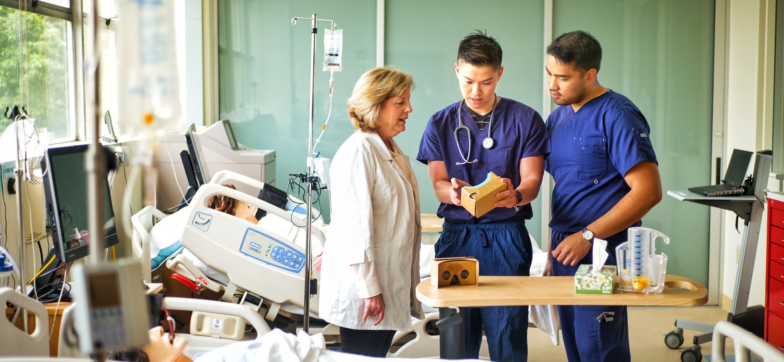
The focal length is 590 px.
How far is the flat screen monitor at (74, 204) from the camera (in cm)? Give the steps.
Opposite edges: (67, 145), (87, 254)
Actual size ≈ 36.2 cm
Size in pixels = sqrt((87 - 67)^2 + (254 - 145)^2) = 111 px
Depth = focal length * actual size / size in pixels = 590 * 36.2 / 111 = 192.4 cm
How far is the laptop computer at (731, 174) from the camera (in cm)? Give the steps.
Opposite edges: (701, 195), (752, 151)
Actual size ≈ 36.2 cm
Size in pixels = sqrt((752 - 701)^2 + (195 - 151)^2) = 67 px
Depth = focal length * actual size / size in pixels = 590 * 36.2 / 67 = 318.8 cm
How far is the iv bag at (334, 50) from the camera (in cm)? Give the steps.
Opposite edges: (334, 28), (332, 71)
Actual size ≈ 18.8 cm
Size in pixels = sqrt((334 - 332)^2 + (71 - 28)^2) = 43 px
Depth = focal length * actual size / size in pixels = 590 * 18.8 / 43 = 258.0 cm
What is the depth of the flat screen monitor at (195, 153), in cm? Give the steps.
Opposite edges: (189, 126), (200, 184)
Actual size ≈ 33.4 cm
Size in pixels = sqrt((200 - 189)^2 + (184 - 126)^2) = 59 px
Depth = focal length * actual size / size in pixels = 590 * 33.4 / 59 = 334.0 cm
